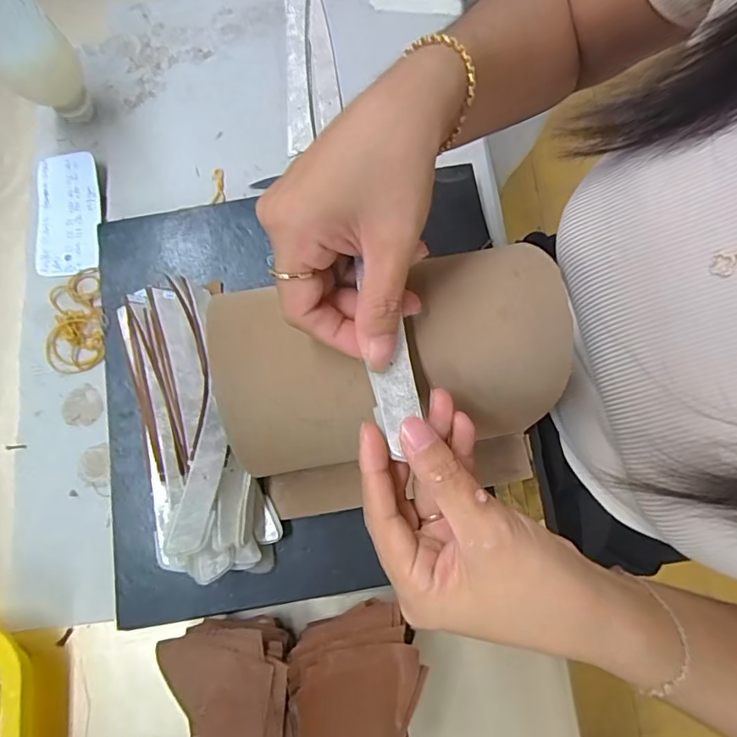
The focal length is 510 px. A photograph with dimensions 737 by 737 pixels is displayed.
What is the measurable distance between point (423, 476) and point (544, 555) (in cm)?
5.7

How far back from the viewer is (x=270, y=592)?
34.3cm

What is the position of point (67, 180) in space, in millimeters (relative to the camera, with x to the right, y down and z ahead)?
(-249, -155, 418)

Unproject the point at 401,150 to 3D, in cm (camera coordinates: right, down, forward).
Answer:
(1.3, -8.6, 19.9)

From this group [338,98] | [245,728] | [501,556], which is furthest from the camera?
[338,98]

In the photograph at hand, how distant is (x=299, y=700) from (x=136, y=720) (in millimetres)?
143

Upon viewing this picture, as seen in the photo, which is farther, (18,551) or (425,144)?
(18,551)

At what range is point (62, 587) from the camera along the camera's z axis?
0.360 m

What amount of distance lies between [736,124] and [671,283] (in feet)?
0.202

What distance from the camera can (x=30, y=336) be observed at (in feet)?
1.311

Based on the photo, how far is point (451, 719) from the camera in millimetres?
345

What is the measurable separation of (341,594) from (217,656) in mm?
90

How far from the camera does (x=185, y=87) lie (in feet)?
1.479

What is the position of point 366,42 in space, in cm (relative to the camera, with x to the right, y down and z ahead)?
(-0.2, -30.3, 47.0)

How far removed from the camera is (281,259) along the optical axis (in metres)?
0.205

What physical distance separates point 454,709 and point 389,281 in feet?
1.004

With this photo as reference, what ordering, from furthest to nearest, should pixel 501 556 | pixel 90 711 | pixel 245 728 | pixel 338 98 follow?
pixel 338 98 > pixel 90 711 > pixel 245 728 > pixel 501 556

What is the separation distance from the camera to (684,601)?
0.253m

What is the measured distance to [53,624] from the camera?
0.354 meters

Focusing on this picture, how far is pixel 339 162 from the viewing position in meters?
0.198

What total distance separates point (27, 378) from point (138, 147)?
0.211 m

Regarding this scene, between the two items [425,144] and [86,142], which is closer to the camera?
[425,144]
